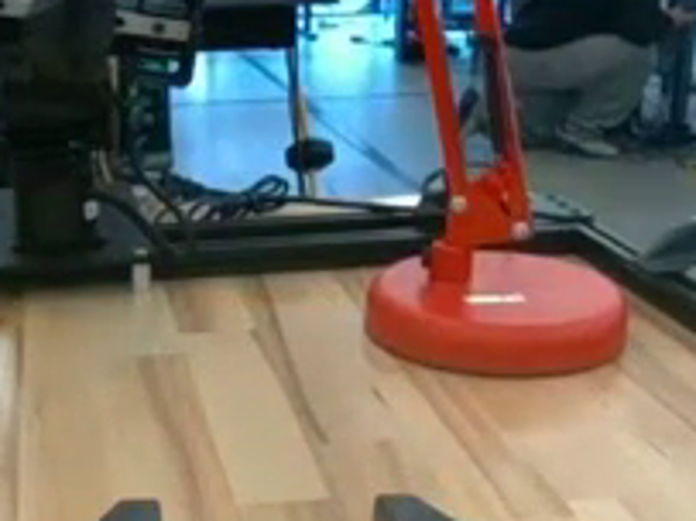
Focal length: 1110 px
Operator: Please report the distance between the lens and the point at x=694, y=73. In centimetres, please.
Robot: 536.4 cm
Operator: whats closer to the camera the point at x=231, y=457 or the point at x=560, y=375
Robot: The point at x=231, y=457
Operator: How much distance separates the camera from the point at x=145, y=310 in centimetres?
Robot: 69.8 cm
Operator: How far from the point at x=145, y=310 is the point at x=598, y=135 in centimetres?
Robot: 456.8 cm
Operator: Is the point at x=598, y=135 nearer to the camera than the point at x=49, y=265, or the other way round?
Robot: The point at x=49, y=265
